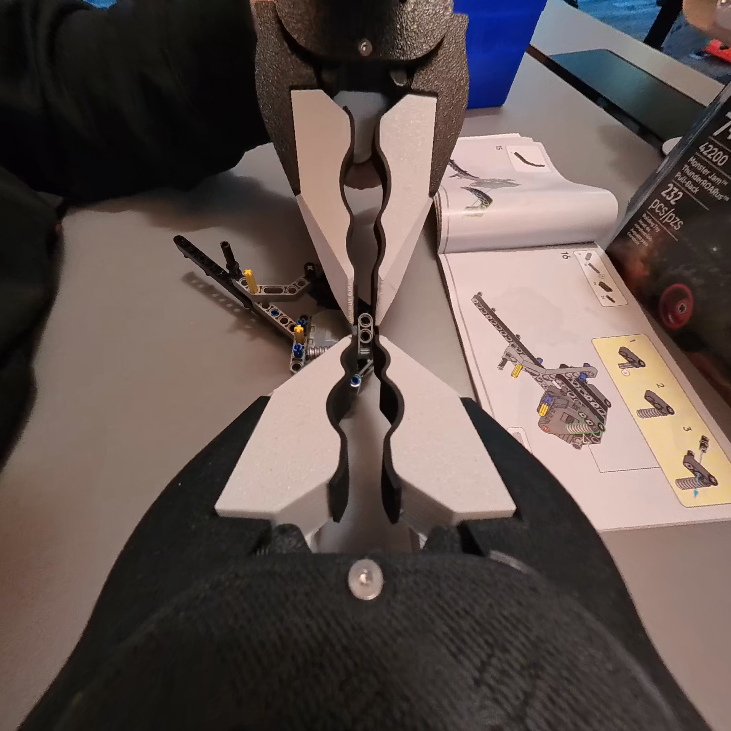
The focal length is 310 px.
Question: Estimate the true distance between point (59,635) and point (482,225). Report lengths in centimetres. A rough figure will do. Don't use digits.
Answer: Thirty-three centimetres

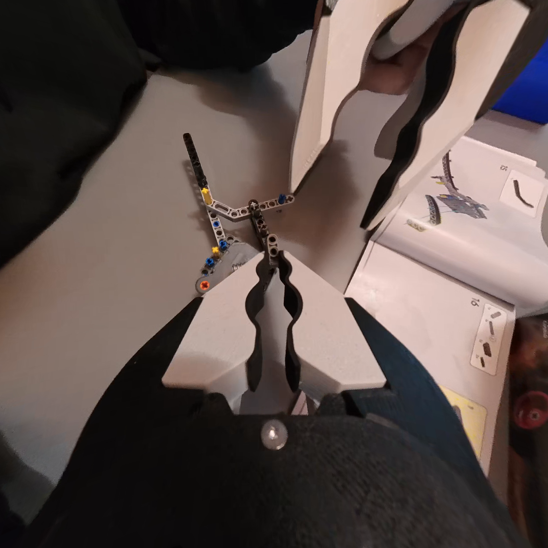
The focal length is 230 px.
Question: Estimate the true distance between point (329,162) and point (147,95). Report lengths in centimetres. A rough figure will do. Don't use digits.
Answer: Twenty-four centimetres

